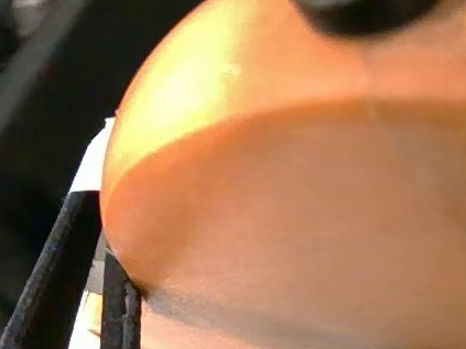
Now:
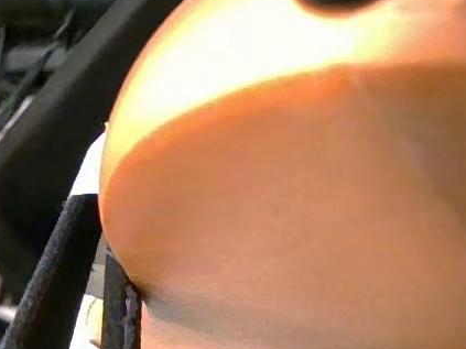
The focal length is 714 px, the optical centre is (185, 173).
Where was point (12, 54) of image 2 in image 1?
out of view
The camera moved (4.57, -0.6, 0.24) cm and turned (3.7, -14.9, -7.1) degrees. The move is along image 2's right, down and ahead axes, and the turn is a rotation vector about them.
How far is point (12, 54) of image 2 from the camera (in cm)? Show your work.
Same point in image 1: out of view, so can't triangulate
Estimated depth ≈ 47.9 cm
